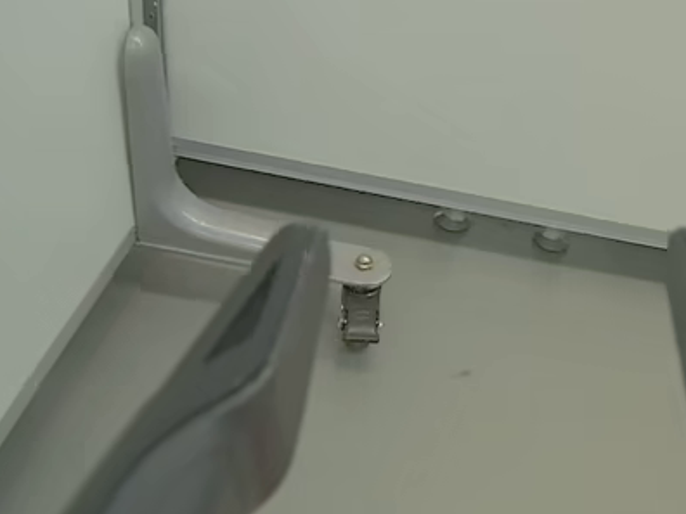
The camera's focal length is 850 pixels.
the surface at (489, 141) distance from viewpoint	70.4 cm
distance from camera to the surface at (475, 282)	77.3 cm
dist the surface at (181, 109) to the surface at (19, 77)	27.6 cm
distance from camera to the surface at (504, 258)	80.4 cm
the surface at (19, 77) camera range	46.4 cm
the surface at (504, 258)–the surface at (475, 282) distance	5.1 cm
depth to the surface at (181, 109)	73.6 cm
